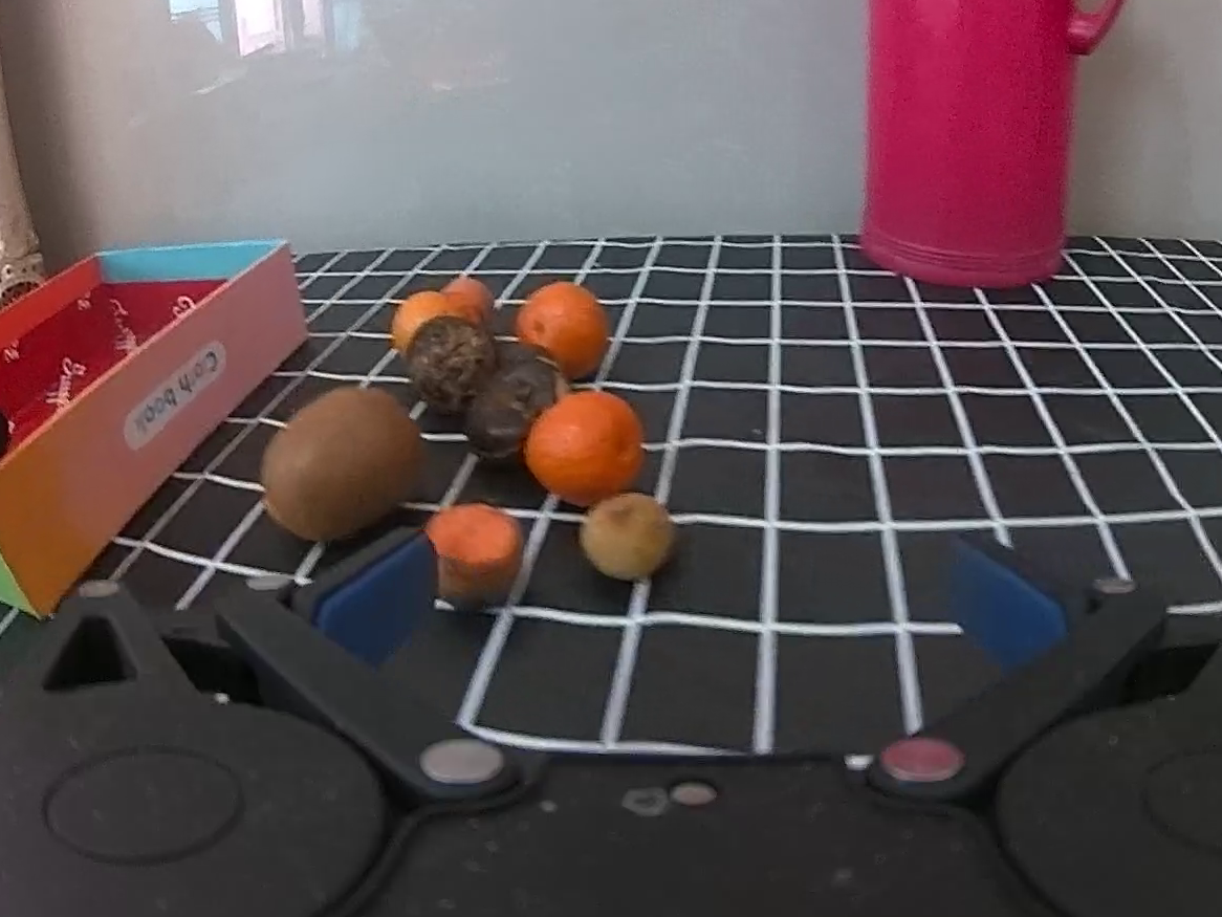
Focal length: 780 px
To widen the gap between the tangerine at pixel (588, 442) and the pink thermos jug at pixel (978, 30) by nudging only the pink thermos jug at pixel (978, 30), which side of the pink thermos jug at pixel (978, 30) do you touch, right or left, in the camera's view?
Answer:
left
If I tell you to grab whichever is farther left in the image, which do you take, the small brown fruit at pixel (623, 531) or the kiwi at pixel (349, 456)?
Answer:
the kiwi
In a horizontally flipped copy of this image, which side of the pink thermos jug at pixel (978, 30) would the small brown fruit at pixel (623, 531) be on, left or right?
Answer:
right
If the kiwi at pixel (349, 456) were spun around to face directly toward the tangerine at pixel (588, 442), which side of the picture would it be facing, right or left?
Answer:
right
